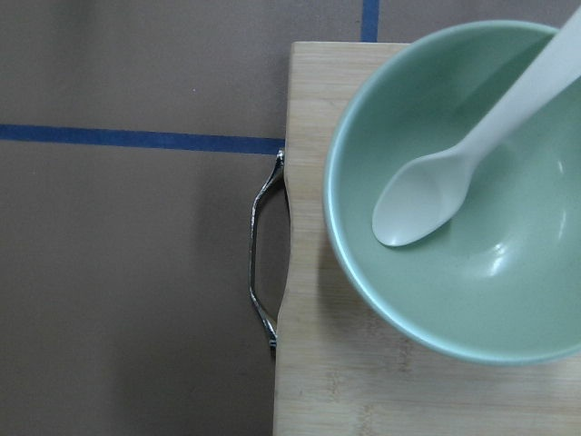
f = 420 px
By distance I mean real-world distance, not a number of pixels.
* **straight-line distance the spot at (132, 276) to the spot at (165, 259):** 2.3 cm.
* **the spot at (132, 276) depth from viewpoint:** 25.8 cm.
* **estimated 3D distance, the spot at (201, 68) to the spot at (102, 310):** 16.2 cm.
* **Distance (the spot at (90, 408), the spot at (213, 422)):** 7.7 cm.
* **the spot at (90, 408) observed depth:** 25.6 cm.
